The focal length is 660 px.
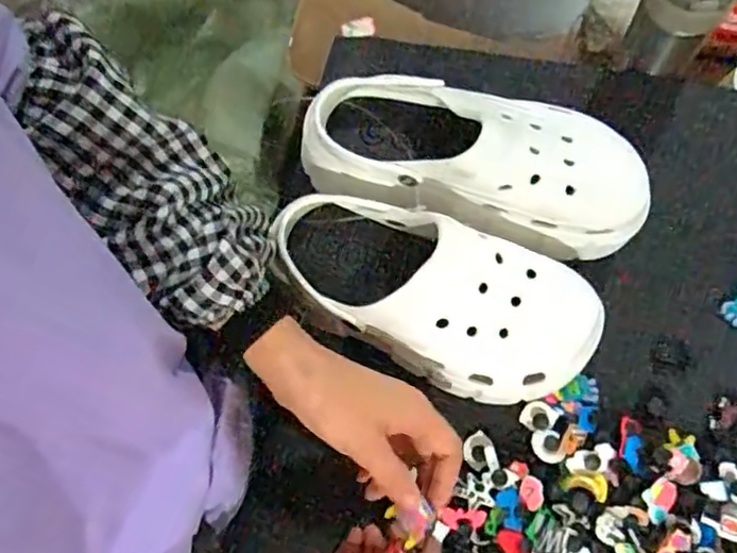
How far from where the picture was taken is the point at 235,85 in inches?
36.90

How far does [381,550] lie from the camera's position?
15.78 inches

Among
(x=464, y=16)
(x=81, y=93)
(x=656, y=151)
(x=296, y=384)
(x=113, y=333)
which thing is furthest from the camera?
(x=464, y=16)

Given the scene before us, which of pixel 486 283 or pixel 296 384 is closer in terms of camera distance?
pixel 296 384

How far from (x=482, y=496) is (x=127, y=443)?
25.4cm

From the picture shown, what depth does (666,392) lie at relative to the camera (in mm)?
490

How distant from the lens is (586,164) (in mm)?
468

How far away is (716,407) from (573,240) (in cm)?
15.9

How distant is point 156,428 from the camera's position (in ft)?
1.124

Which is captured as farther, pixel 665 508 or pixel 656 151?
pixel 656 151

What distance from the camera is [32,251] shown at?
246mm

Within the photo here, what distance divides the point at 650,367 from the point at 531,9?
1.385 ft

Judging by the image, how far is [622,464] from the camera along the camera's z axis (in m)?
0.469

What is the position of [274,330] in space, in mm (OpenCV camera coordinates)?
(-57, 32, 396)

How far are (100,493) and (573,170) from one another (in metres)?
0.358

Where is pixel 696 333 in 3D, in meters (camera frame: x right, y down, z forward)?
(0.251, 0.044, 0.506)

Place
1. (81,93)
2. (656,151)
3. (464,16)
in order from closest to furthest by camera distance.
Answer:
(81,93), (656,151), (464,16)

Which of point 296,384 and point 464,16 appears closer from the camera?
point 296,384

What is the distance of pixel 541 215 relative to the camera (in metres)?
0.471

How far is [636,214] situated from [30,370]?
0.389 m

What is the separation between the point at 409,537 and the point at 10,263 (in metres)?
0.280

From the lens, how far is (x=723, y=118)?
0.554 m

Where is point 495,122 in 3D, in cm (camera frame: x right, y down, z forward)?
(8.8, -10.7, 45.9)
